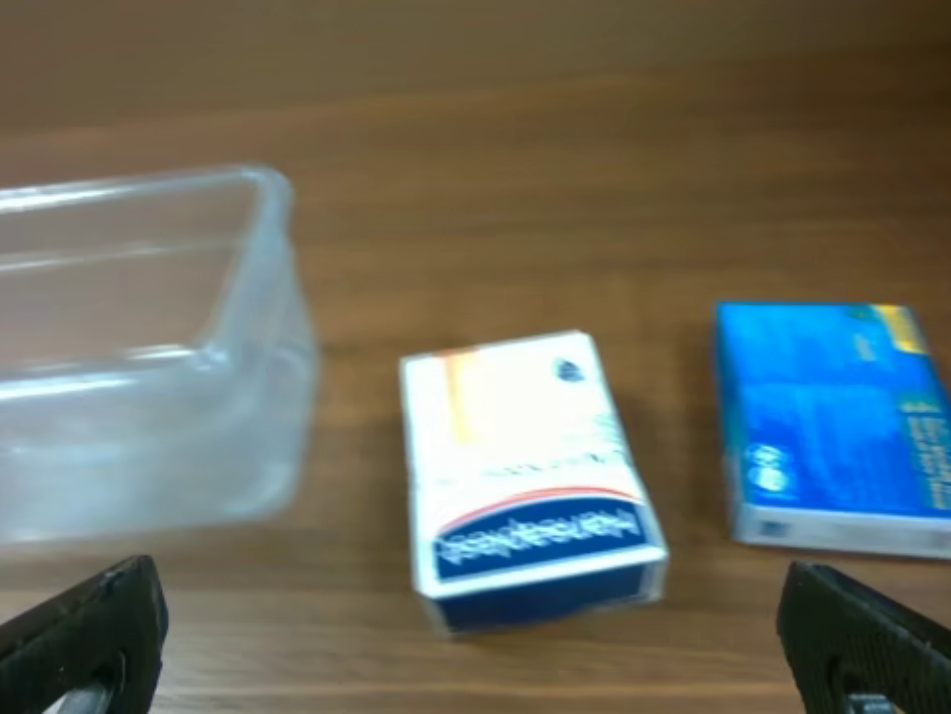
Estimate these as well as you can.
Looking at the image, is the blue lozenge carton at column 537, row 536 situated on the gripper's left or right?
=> right
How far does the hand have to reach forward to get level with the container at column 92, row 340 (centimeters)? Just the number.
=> 26.8
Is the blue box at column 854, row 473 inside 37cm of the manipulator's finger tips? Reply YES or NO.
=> YES
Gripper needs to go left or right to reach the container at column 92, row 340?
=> left
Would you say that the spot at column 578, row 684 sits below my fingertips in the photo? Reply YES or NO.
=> YES
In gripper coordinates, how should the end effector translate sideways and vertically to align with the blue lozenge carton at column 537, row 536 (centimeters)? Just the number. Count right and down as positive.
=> 1.5, 7.1
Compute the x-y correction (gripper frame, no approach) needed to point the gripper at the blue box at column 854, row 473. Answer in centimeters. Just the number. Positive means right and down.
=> 12.9, 6.1
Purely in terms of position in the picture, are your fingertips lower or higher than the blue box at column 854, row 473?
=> lower
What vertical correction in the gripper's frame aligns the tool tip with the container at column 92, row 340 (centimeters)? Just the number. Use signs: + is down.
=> 7.6
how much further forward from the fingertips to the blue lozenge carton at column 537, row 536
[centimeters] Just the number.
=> 9.6
